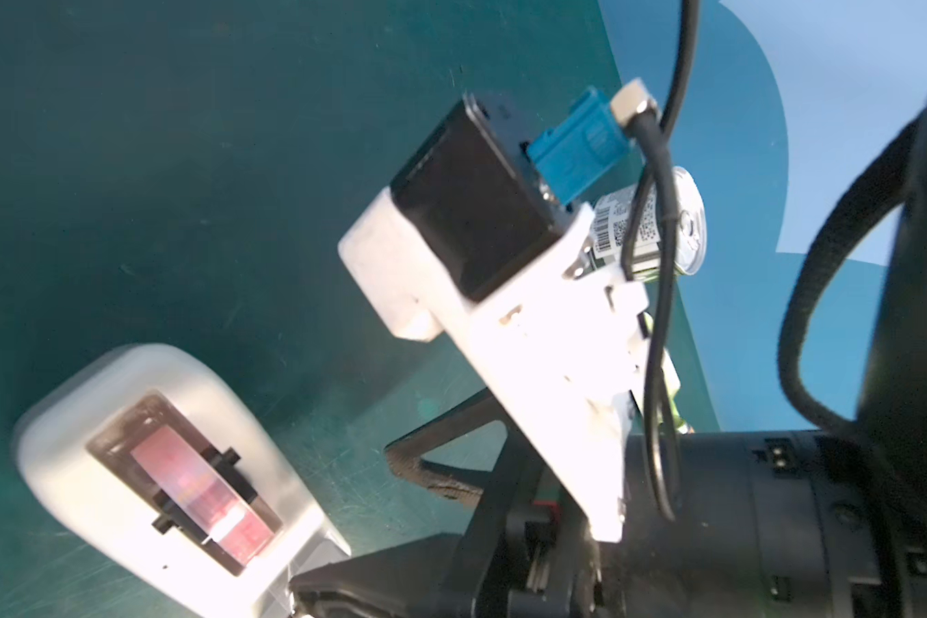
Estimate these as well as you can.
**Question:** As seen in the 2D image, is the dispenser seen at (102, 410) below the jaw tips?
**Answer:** No

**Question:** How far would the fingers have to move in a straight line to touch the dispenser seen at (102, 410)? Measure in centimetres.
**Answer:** Roughly 11.2 centimeters

